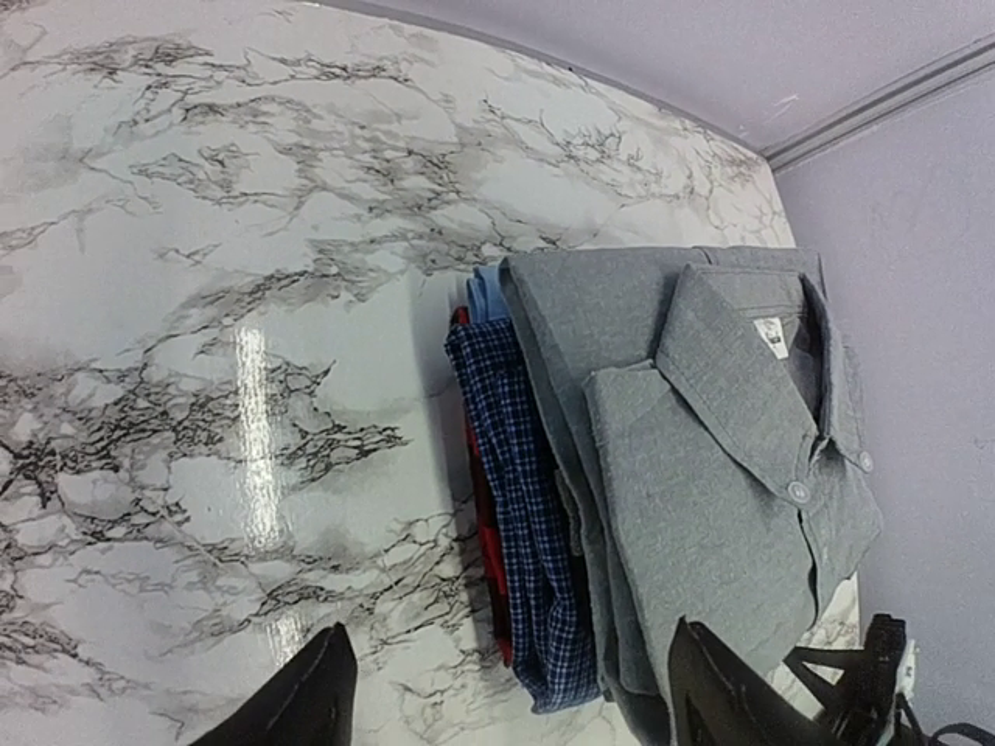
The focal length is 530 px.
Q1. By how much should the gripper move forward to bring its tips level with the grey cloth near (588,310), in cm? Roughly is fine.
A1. About 14 centimetres

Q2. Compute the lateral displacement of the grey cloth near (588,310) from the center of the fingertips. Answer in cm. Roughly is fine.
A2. Right: 3 centimetres

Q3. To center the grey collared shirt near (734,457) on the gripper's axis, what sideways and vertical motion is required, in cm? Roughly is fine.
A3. Right: 10 centimetres and down: 4 centimetres

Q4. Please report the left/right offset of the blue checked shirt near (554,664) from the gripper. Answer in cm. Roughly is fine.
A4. Right: 2 centimetres

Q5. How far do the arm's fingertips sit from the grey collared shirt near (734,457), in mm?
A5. About 165 millimetres

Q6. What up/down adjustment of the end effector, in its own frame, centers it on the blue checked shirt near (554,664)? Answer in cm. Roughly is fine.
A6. Down: 12 centimetres

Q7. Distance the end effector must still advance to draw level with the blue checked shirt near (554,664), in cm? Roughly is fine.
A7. About 8 centimetres

